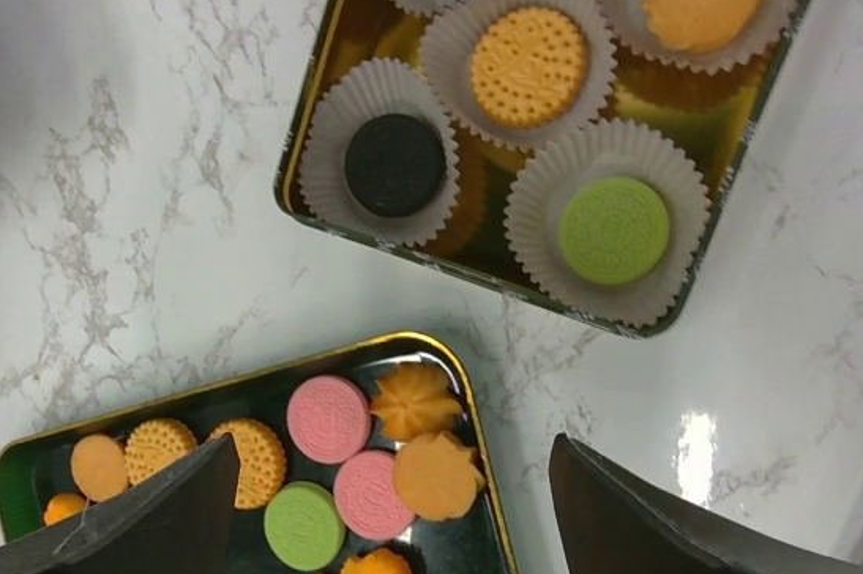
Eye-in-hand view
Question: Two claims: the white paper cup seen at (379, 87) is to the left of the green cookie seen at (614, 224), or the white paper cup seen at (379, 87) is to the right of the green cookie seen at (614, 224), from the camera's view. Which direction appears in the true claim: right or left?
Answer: left

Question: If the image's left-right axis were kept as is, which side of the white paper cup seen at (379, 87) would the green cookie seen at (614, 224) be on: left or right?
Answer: right

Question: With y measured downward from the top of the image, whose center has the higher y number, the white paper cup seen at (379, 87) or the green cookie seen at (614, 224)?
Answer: the green cookie

